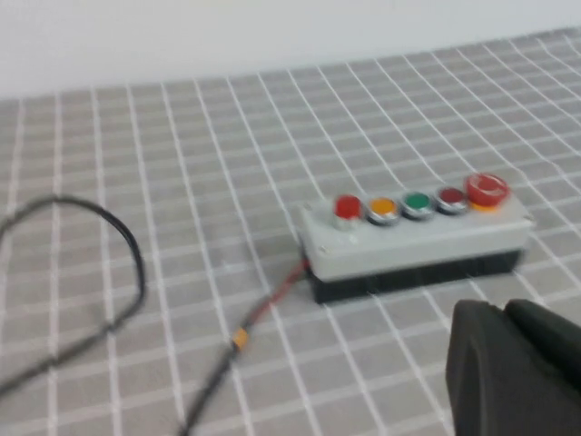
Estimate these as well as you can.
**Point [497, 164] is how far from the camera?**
The depth is 665 millimeters.

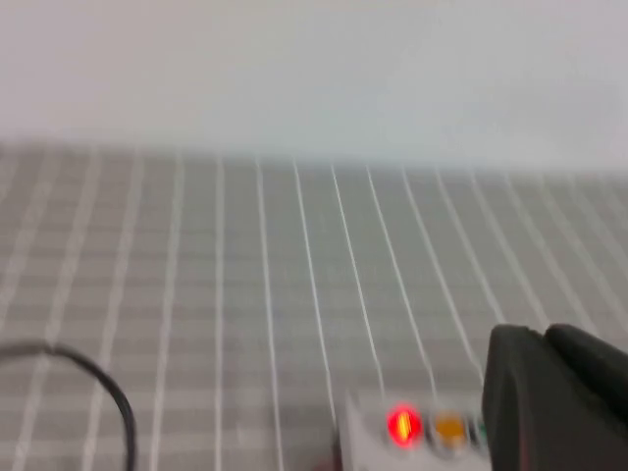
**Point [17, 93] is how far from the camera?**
The depth is 683 millimeters.

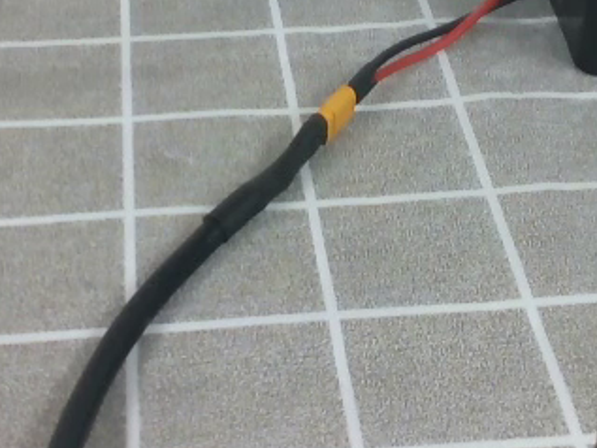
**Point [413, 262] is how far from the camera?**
The depth is 290 millimeters.

